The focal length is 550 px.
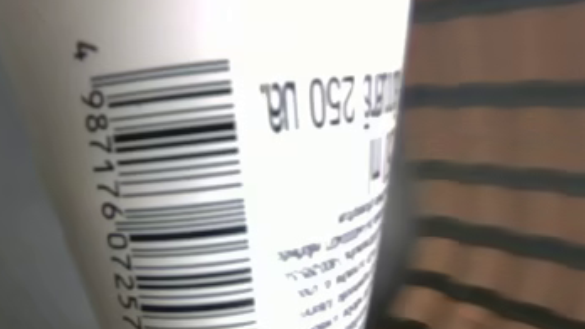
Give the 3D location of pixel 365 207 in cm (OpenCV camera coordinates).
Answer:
(0.9, 0.5, 6.8)

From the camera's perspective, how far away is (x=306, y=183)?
62 millimetres

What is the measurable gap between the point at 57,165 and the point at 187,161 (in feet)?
0.050

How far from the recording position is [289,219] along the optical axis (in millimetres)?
61

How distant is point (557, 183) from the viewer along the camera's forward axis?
0.208 metres

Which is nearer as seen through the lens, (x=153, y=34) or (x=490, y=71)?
(x=153, y=34)

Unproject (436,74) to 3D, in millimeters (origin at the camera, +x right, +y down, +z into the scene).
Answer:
(57, -35, 229)

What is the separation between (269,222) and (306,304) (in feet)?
0.039

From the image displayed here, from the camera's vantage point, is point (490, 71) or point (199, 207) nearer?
point (199, 207)

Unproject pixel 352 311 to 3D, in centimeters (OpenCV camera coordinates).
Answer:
(0.8, 1.9, 7.1)

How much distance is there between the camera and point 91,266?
0.202 ft

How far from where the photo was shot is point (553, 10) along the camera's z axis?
0.627 ft

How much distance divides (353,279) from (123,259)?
29 millimetres

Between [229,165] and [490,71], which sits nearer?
[229,165]

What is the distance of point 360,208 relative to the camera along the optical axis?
67 mm

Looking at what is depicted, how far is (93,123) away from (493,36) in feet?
0.598

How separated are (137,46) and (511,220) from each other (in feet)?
0.651

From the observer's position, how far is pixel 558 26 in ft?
0.630

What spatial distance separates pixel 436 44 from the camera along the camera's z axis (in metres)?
0.225

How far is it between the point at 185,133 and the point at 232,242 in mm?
13

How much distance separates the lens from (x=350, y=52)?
0.061m
